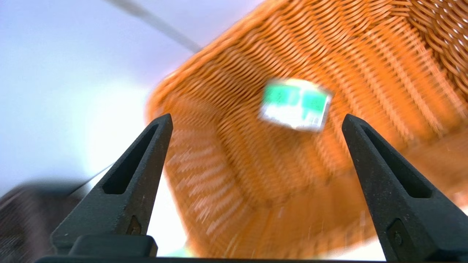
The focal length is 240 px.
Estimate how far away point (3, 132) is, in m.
0.214
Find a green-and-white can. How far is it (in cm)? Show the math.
Position in the image: (296, 100)
Endpoints: (263, 95), (327, 112)
Span in pixels = √((327 − 263)² + (112 − 95)²) = 66 px
True span ≈ 5.5 cm
Depth = focal length × true span ÷ span in pixels = 240 × 5.5 ÷ 66 = 20.0 cm
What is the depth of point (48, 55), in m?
0.162
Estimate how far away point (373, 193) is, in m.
0.091
